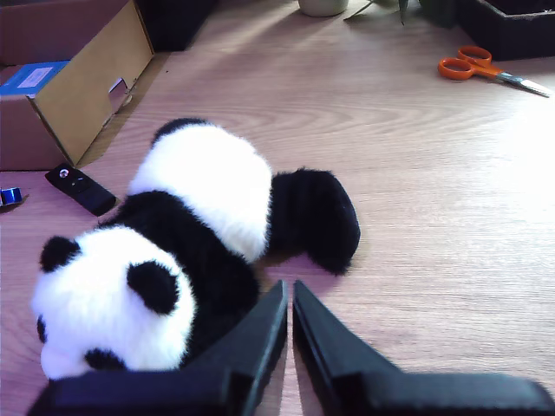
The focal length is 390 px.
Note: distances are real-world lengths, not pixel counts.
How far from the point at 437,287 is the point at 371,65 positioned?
0.235 m

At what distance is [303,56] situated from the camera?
0.392 meters

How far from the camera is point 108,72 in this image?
37.0 centimetres

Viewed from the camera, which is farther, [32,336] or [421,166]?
[421,166]

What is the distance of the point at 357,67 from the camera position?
0.370 metres

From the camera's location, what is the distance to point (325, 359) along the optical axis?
0.083m

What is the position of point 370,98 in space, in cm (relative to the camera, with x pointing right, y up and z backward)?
(7.4, 9.3, -33.4)

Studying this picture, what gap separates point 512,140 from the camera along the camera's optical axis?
281mm

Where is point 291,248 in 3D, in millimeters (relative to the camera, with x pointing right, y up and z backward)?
(6, -25, -241)

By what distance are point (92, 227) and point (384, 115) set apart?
23.3 cm

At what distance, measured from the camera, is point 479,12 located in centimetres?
39.3

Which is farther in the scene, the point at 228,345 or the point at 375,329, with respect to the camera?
the point at 375,329

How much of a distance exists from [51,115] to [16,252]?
112 millimetres

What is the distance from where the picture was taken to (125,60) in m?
0.397

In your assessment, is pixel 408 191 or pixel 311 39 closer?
pixel 408 191

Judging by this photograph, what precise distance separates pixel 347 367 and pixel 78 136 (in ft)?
1.072

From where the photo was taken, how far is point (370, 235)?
0.784ft
